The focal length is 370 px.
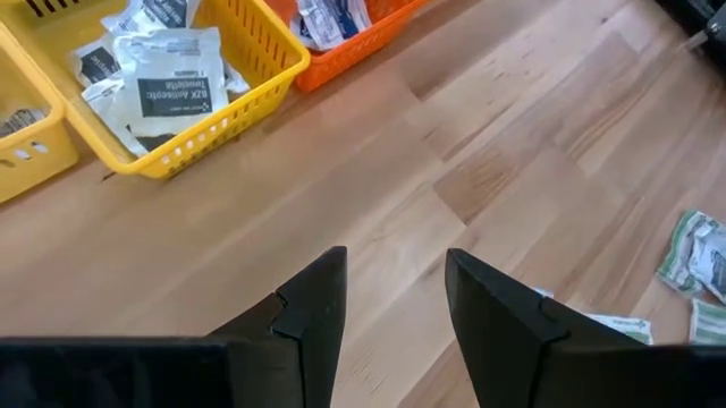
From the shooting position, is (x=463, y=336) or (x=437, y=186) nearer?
(x=463, y=336)

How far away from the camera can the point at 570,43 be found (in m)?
0.350

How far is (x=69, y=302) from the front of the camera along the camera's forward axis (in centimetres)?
18.8

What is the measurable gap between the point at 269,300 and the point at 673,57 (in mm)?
499

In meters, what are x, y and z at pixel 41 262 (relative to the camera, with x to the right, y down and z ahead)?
(-0.170, 0.029, 0.190)

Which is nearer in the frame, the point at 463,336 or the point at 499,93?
the point at 463,336

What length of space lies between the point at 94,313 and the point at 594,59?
0.445 metres

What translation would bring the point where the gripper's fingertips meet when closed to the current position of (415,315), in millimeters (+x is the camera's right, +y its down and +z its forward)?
(22, 50, 123)

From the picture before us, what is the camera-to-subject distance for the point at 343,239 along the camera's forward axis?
235mm

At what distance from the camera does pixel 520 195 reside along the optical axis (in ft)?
0.921

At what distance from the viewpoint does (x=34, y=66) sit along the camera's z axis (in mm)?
162

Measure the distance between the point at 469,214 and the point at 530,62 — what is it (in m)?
0.166

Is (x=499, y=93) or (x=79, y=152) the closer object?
(x=79, y=152)

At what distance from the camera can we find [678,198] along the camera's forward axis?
324mm

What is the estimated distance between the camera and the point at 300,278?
8.4 centimetres

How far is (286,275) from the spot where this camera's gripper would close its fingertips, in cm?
12.6

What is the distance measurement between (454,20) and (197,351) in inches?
13.69

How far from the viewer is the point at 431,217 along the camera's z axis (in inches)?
10.09

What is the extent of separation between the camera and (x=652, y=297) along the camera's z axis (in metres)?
0.283

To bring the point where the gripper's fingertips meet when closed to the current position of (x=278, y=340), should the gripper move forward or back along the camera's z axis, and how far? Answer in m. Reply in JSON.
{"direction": "back", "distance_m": 0.053}

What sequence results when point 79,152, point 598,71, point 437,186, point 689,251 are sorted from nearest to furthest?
point 79,152, point 437,186, point 689,251, point 598,71

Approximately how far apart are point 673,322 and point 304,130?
314 mm

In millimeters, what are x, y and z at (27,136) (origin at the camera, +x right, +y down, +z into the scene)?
(-145, -30, 156)

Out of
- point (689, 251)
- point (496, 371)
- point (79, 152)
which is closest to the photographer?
point (496, 371)

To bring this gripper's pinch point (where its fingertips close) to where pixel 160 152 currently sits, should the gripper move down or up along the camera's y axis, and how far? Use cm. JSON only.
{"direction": "up", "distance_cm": 4.4}

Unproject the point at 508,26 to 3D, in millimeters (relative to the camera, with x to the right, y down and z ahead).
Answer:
(132, -166, 335)

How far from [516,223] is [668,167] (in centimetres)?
18.3
